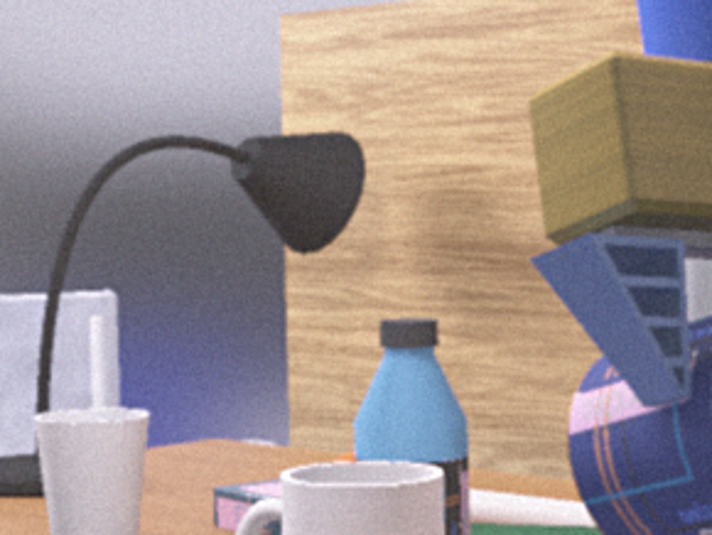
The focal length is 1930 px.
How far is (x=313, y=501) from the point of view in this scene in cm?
82.1

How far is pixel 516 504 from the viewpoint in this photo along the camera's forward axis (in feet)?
4.266

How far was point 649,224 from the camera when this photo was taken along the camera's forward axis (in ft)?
1.843

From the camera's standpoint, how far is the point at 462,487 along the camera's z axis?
970 mm

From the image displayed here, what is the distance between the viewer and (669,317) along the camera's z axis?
0.552 metres

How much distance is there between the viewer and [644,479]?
57.2 centimetres

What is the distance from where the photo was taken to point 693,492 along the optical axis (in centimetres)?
55.8

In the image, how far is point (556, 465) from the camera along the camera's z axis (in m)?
1.684

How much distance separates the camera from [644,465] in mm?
571
